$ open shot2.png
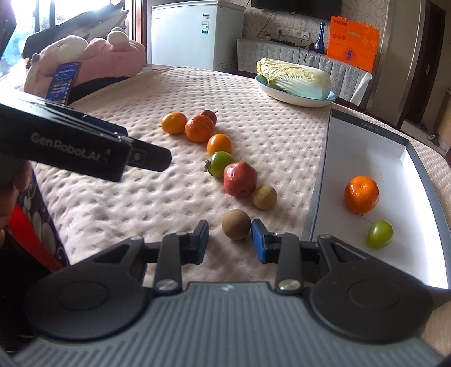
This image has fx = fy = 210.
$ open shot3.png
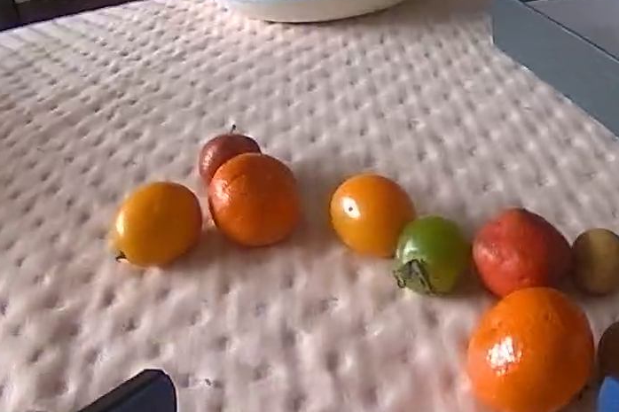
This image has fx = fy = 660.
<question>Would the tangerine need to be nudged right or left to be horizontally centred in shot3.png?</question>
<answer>left</answer>
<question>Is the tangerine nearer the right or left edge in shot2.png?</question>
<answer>right</answer>
